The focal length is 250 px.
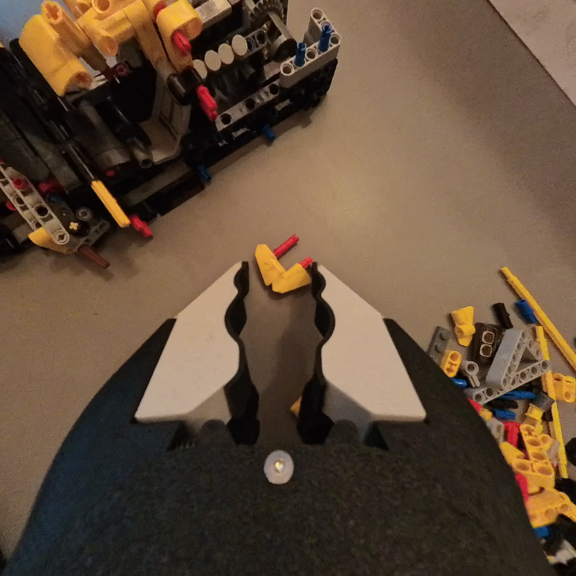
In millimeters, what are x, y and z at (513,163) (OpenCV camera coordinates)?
(151, -83, 174)

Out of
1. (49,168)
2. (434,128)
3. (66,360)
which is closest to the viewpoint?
(49,168)

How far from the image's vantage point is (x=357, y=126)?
6.70 inches

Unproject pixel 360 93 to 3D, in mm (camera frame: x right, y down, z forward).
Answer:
(48, -130, 173)

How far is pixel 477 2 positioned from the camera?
187 millimetres

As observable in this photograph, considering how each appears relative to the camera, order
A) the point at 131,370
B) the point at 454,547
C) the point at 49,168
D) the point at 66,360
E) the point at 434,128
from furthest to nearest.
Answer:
1. the point at 434,128
2. the point at 66,360
3. the point at 49,168
4. the point at 131,370
5. the point at 454,547

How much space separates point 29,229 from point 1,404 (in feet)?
0.320

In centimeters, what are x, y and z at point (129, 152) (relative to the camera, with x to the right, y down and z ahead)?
(-8.1, -6.9, 12.9)

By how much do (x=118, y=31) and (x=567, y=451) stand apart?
305 millimetres

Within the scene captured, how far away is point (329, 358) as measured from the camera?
0.078 m

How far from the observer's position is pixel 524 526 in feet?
0.148

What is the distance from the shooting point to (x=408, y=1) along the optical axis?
184mm

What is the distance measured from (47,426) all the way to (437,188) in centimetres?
27.2

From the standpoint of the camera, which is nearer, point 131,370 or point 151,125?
point 131,370

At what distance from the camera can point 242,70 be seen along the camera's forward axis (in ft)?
0.491

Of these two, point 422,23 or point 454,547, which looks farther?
point 422,23

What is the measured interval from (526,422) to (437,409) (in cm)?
14.3

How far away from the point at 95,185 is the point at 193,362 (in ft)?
0.325

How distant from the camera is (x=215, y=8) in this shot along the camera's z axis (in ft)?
0.397

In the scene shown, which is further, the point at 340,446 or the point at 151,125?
the point at 151,125

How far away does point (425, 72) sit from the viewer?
17.8cm

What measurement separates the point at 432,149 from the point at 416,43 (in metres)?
0.078

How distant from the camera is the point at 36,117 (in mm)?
114
